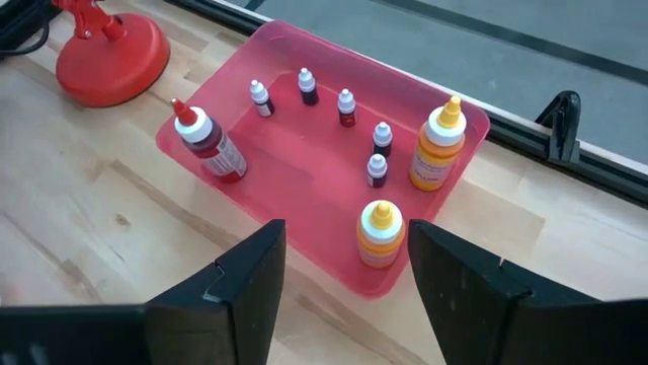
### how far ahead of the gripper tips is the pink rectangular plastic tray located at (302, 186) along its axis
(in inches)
8.8 inches

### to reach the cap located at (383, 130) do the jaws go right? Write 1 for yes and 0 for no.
1

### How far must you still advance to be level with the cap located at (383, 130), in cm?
20.7 centimeters

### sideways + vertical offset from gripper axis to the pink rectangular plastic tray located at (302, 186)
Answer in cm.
Left 3.2 centimeters, then down 7.0 centimeters

